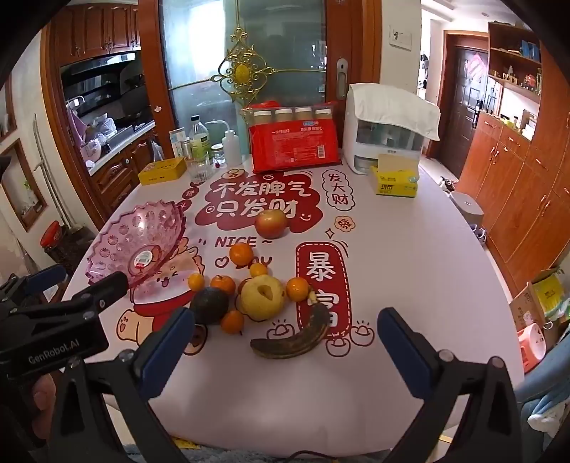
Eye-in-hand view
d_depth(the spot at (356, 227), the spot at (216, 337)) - 6.6 inches
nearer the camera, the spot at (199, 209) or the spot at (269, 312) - the spot at (269, 312)
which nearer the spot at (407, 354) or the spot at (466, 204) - the spot at (407, 354)
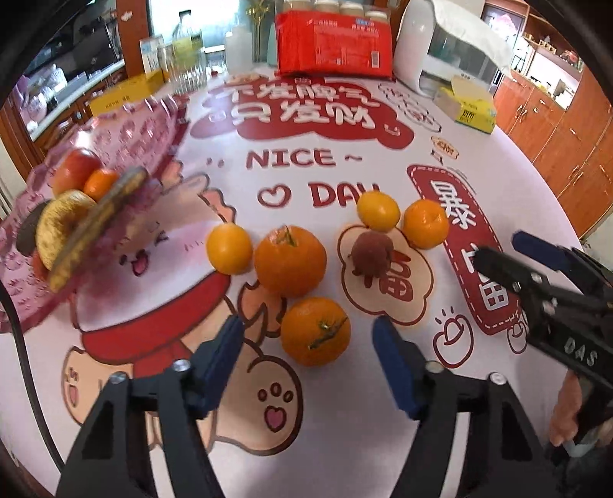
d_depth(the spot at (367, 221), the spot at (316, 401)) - 2.2 inches
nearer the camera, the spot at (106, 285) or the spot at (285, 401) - the spot at (285, 401)
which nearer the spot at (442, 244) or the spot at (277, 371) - the spot at (277, 371)
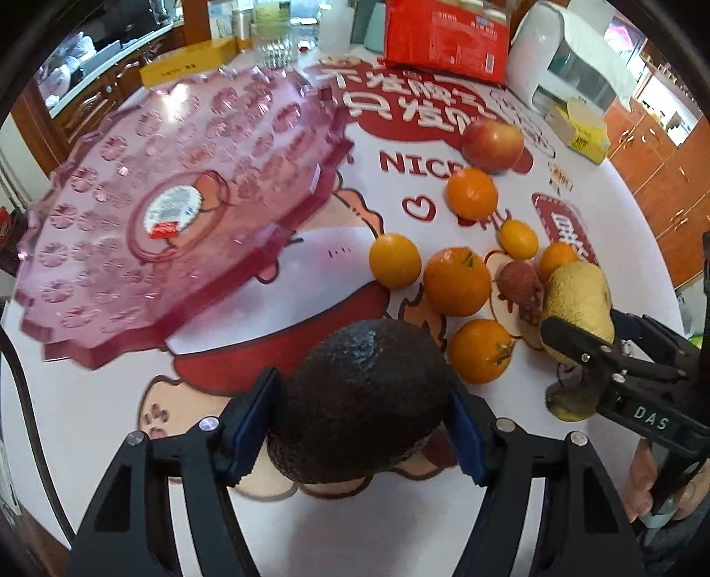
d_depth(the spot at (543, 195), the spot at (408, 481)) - 4.8 inches
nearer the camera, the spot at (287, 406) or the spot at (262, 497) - the spot at (287, 406)
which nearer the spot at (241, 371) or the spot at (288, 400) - the spot at (288, 400)
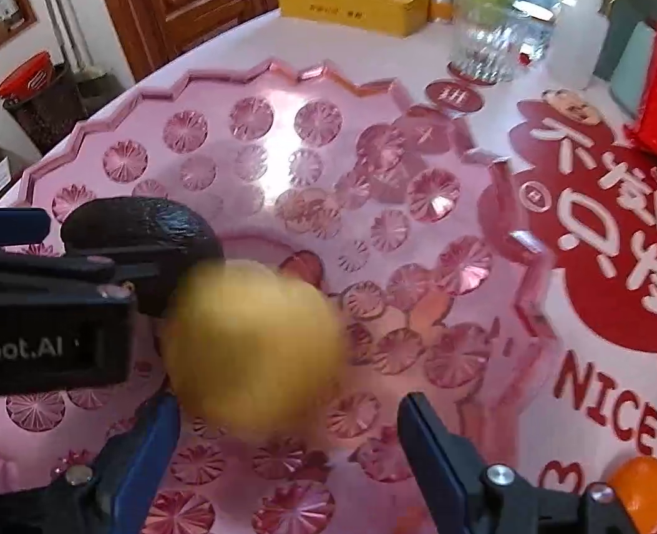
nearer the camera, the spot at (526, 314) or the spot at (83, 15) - the spot at (526, 314)
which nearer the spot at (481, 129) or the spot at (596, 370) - the spot at (596, 370)
